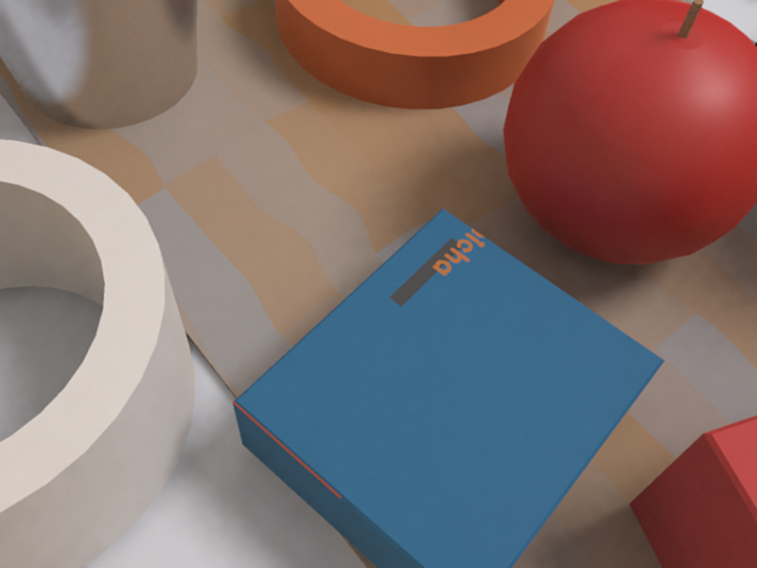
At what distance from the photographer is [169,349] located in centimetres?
17.7

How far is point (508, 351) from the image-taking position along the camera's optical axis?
192 mm

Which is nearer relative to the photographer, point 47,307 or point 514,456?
point 514,456

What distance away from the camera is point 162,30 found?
0.786 feet

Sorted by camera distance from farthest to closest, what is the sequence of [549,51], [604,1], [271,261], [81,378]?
[604,1], [271,261], [549,51], [81,378]

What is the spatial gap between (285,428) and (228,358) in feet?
0.154

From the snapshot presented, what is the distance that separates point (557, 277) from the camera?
240mm

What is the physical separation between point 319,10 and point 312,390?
0.480ft

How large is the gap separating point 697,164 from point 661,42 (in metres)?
0.033

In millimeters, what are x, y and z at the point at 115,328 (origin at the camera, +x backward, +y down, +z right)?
(-167, 10, -57)

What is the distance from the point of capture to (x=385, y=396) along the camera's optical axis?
0.602 feet

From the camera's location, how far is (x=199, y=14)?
0.980 ft

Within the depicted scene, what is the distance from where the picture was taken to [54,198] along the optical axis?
185 millimetres

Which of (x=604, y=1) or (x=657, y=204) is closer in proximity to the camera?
(x=657, y=204)

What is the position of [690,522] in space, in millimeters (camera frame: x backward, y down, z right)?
(-174, 54, 71)

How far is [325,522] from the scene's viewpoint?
0.196 metres

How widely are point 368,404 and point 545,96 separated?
0.094m

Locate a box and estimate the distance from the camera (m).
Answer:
(444, 403), 0.183 m
